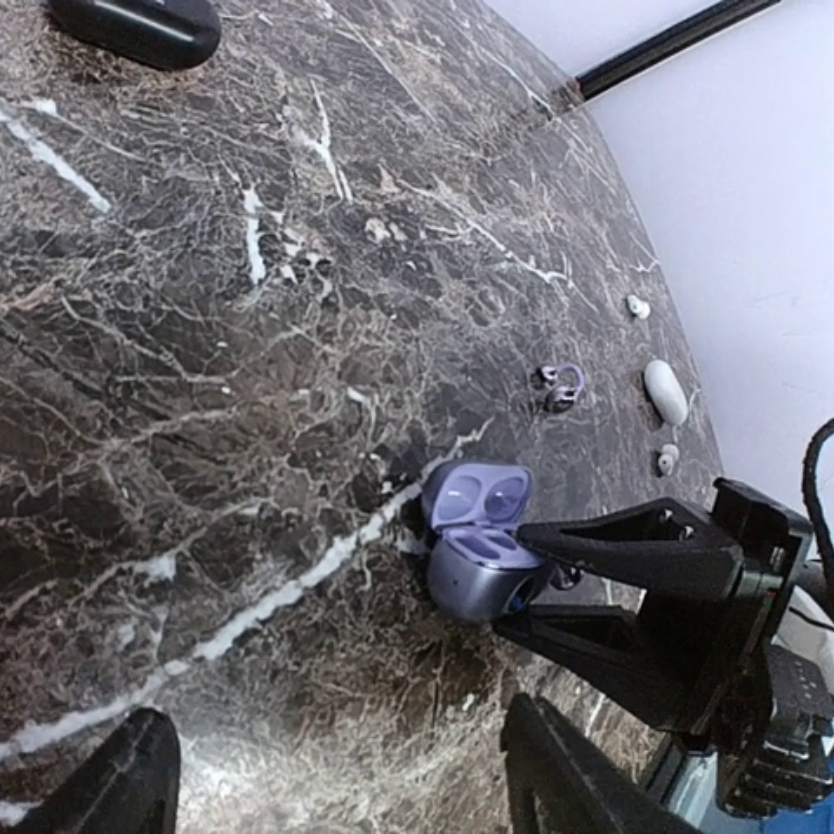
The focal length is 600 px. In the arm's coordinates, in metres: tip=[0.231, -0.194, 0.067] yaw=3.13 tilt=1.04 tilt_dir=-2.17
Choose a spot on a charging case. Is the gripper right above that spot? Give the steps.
Charging case: at (485, 577)
Going straight down, the gripper lands at: (179, 707)
Offset right in the image: about 0.093 m
Offset up in the image: about 0.036 m
Image right, in the arm's axes = (cos(yaw), sin(yaw)) = (cos(3.13), sin(3.13)) = (-1.000, 0.012)
Image up, in the arm's axes = (-sin(yaw), cos(yaw)) = (-0.012, -1.000)
Move = offset right * image right + offset up * image up = 0.093 * (-1.000, 0.012) + 0.036 * (-0.012, -1.000) = (-0.093, -0.035) m
Target = tip + move = (0.231, -0.194) + (-0.093, -0.035) = (0.138, -0.229) m
Distance to move = sqrt((-0.093)^2 + (-0.035)^2) = 0.099 m
Lined up (within 0.02 m)? 0.099 >= 0.02, so no
